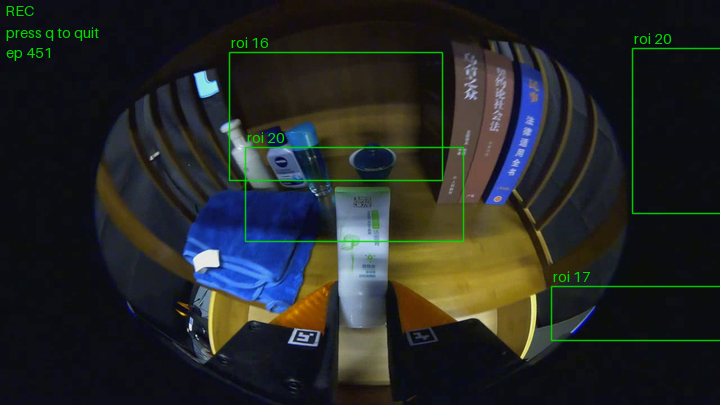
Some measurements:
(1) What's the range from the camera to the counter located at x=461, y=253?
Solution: Around 20.1 centimeters
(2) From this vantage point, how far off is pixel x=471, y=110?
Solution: Around 13.8 centimeters
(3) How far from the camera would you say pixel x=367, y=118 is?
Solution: Around 31.2 centimeters
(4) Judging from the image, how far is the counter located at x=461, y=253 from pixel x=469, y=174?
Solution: Around 11.7 centimeters
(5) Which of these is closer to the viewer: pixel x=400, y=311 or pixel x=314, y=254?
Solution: Pixel x=400, y=311
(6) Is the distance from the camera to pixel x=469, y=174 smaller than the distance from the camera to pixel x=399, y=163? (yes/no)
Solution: Yes
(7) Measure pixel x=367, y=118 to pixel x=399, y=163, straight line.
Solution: Around 12.0 centimeters
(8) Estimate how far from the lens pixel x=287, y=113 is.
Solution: Around 30.1 centimeters
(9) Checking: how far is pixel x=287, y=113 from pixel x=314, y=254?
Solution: Around 31.2 centimeters
